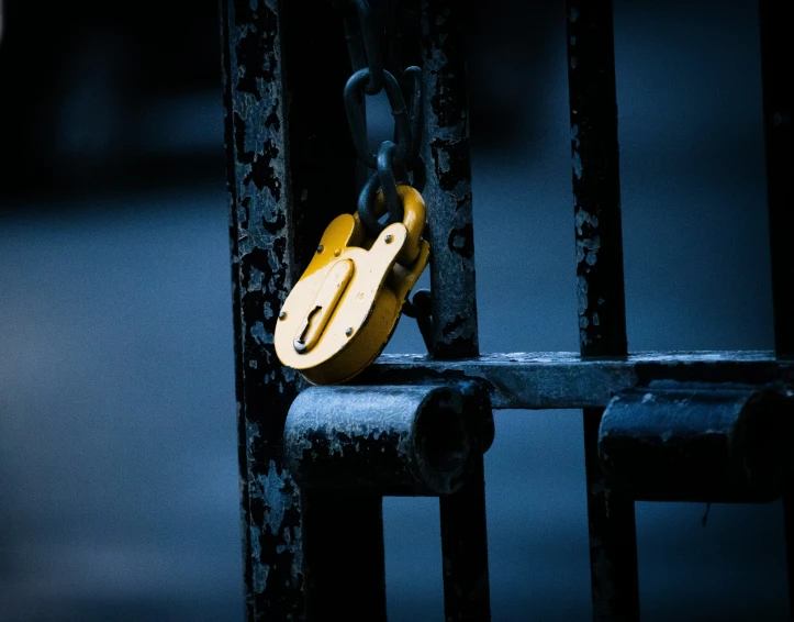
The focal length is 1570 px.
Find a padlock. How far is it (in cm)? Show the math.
Pixel: (351, 292)
Endpoints: (301, 374), (417, 191)
Apparent span = √((417 - 301)² + (374 - 191)²) = 217 px
Real span ≈ 10.2 cm
Distance from the camera = focal length × real span / apparent span = 1570 × 10.2 / 217 = 73.8 cm
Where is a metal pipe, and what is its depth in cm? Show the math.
Pixel: (379, 439)
Endpoints: (284, 436), (469, 443)
Apparent span = √((469 - 284)² + (443 - 436)²) = 185 px
Real span ≈ 8.4 cm
Distance from the camera = focal length × real span / apparent span = 1570 × 8.4 / 185 = 71.3 cm
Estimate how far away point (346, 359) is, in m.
0.735
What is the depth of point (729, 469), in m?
0.643
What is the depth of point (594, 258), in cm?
73.6
